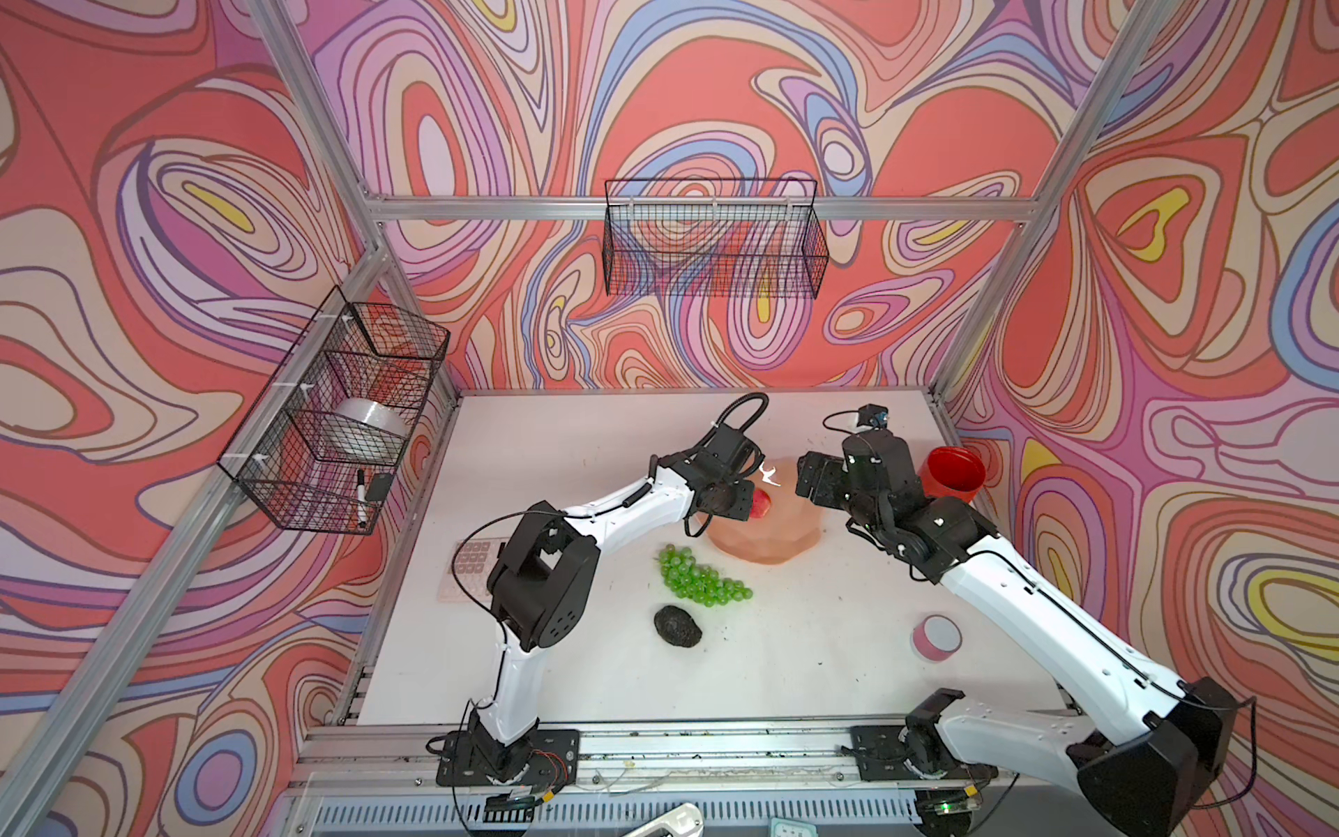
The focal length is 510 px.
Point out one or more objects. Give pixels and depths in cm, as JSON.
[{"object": "green fake grape bunch", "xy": [681, 573], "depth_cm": 87.8}, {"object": "dark fake avocado", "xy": [672, 622], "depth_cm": 82.8}]
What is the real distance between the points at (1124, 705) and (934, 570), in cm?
16.7
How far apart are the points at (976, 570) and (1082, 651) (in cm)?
9.6
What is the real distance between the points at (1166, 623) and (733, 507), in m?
0.61
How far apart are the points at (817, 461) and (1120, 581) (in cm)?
51.7
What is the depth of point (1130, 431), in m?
0.75
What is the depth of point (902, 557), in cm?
53.9
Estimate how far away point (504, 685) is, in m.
0.58
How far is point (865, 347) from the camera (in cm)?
118.3
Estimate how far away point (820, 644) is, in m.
0.86
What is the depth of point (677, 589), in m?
0.89
